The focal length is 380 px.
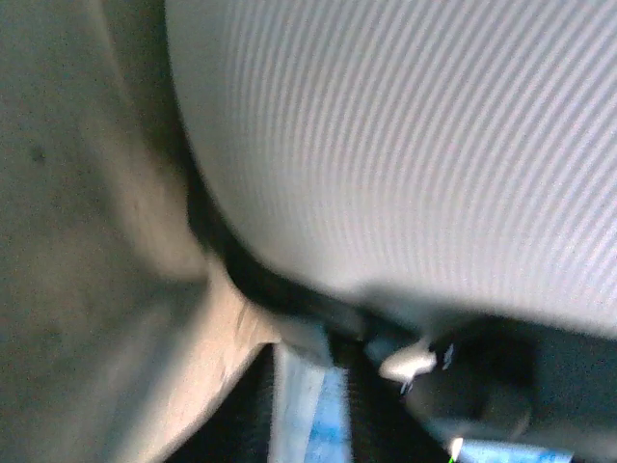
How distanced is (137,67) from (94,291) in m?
0.04

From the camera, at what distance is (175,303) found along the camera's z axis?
0.09 m

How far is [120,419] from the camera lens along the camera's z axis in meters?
0.07

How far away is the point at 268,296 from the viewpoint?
9.2 cm

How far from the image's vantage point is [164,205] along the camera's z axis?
0.247ft

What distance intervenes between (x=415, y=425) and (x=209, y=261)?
0.07m

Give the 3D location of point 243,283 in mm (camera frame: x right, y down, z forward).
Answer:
(-17, 13, 95)

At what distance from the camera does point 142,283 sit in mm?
74

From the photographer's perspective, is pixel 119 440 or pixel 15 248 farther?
pixel 119 440

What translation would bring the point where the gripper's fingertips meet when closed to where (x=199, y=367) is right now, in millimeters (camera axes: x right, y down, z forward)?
(-33, 7, 15)

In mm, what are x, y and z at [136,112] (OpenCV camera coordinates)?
(-29, -20, 63)

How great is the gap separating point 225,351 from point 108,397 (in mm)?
62

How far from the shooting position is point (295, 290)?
0.293 ft

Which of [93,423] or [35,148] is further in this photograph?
[93,423]

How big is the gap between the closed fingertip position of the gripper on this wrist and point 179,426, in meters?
0.04

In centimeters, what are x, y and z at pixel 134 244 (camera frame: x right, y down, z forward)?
(-3.2, 0.2, 6.9)

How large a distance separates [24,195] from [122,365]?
0.04 meters

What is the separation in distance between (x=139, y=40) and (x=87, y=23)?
11 mm

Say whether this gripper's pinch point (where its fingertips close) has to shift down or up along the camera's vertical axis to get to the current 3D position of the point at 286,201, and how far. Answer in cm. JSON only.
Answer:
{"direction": "up", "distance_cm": 3.8}

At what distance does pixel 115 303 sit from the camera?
0.07 metres

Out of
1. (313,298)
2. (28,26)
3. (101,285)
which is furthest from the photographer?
(313,298)

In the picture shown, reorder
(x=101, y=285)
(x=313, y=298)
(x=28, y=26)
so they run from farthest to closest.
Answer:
(x=313, y=298), (x=101, y=285), (x=28, y=26)

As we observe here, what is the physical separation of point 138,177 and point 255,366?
44mm

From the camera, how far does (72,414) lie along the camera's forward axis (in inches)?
2.41

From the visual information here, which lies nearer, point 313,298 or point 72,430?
point 72,430

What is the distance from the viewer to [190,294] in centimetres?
9.6
